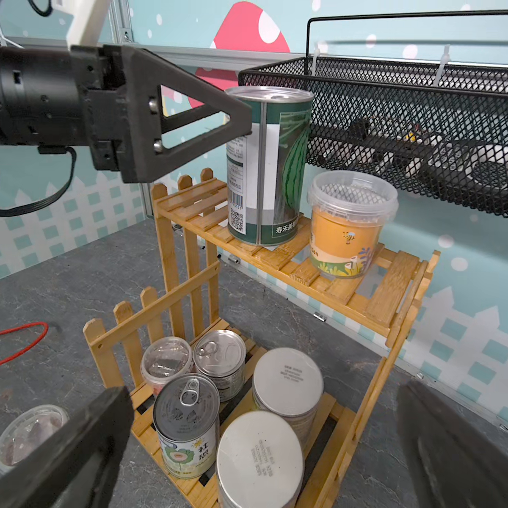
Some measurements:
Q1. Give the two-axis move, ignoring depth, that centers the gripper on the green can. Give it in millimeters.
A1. 2 millimeters to the right / 47 millimeters up

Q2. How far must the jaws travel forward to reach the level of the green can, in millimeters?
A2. roughly 175 millimeters

